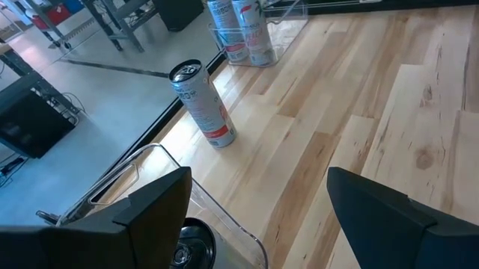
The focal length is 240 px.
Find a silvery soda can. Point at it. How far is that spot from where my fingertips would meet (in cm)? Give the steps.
Where the fingertips would meet: pixel (263, 178), depth ≈ 11.0 cm
Silvery soda can: pixel (255, 38), depth ≈ 53.1 cm
Ahead = object depth − fingertip depth = 53.1 − 11.0 = 42.1 cm
Right of the fingertips ≈ 2.1 cm
Down from the fingertips ≈ -23.5 cm
Distance = √(ahead² + right² + down²) = √(42.1² + 2.1² + (-23.5)²) = 48.3 cm
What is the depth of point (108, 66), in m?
3.60
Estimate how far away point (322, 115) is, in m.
0.42
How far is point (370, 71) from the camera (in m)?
0.46
